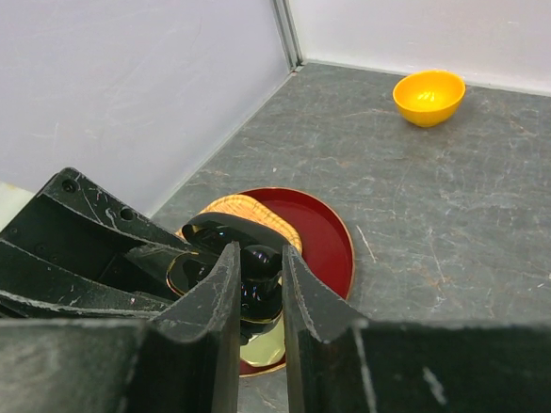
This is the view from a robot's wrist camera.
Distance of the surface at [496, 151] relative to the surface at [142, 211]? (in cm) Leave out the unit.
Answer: 65.4
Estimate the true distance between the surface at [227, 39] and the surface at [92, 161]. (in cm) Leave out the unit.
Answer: 37.7
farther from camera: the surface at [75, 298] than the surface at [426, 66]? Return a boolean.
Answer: false
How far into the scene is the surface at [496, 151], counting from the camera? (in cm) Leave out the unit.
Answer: 56.9
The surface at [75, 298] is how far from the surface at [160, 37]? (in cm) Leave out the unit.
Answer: 61.9
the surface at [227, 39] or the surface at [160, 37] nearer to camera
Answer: surface at [160, 37]
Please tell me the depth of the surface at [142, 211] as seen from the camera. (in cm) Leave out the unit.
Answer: 76.1
